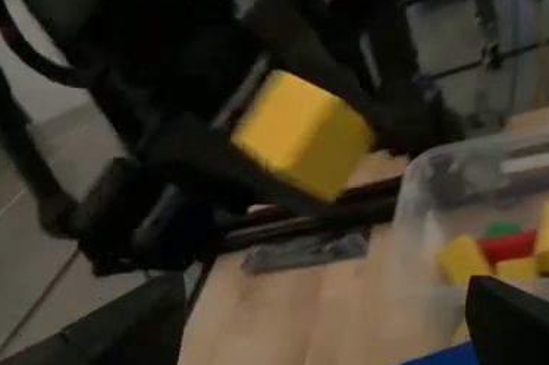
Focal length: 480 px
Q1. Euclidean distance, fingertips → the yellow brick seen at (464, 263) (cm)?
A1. 36.3 cm

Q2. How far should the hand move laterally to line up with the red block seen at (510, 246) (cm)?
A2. 19.5 cm right

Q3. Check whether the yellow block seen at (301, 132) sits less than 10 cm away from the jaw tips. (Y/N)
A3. Y

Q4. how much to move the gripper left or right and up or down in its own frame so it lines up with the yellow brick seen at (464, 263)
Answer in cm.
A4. 15.7 cm right, 14.0 cm down

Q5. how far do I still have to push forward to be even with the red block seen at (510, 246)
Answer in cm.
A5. 29.3 cm

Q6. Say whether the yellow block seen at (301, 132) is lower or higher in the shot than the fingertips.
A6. higher

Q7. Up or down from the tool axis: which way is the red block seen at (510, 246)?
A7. down

